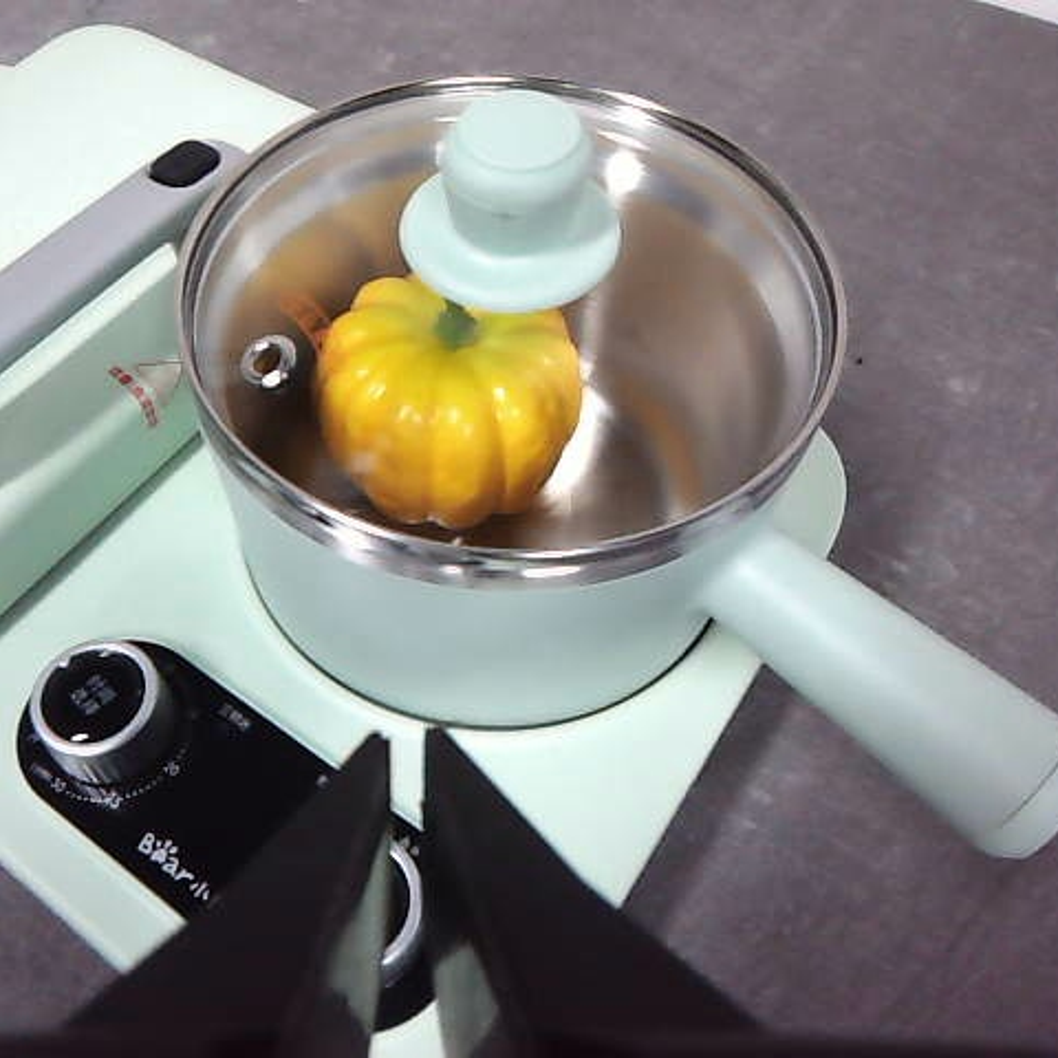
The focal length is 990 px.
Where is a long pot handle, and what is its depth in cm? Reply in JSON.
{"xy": [995, 761], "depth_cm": 19.9}
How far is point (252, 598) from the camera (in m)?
0.296
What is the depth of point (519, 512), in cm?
30.1
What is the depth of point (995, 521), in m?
0.370
